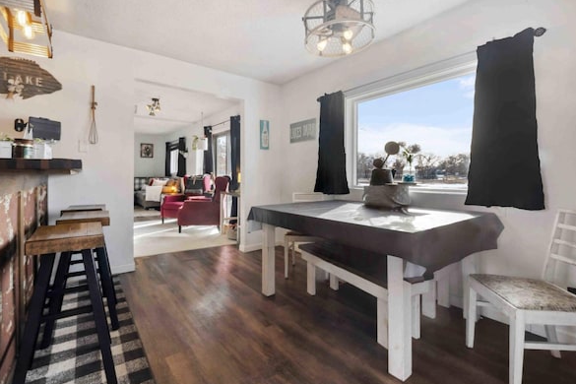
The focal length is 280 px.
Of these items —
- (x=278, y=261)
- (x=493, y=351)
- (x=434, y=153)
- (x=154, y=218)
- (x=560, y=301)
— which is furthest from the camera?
(x=154, y=218)

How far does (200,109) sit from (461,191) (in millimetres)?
5063

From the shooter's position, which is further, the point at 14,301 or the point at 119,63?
the point at 119,63

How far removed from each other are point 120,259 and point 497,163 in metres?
3.43

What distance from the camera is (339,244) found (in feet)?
7.10

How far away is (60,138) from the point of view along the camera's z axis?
257cm

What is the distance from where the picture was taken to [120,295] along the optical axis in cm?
231

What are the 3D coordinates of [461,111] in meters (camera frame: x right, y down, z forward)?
(1.42, -0.66, 2.30)

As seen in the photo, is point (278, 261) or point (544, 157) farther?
point (278, 261)

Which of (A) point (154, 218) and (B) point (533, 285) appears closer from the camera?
(B) point (533, 285)

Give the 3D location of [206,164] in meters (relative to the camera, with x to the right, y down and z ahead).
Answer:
(-1.97, -0.65, 6.64)

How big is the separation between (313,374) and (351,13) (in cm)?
211

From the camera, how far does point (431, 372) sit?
4.71ft

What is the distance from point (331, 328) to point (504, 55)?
217 cm

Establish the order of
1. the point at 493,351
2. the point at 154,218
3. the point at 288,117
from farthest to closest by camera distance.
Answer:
the point at 154,218 > the point at 288,117 > the point at 493,351

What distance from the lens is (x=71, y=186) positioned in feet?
8.64

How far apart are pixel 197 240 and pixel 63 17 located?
119 inches

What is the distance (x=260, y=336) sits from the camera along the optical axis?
5.72 feet

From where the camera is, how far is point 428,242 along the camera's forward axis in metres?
1.27

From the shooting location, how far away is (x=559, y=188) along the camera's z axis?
1.76 m

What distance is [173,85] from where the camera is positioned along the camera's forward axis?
316 cm

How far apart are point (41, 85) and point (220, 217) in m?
2.95

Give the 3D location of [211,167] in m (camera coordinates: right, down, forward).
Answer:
(-1.82, -0.57, 6.51)
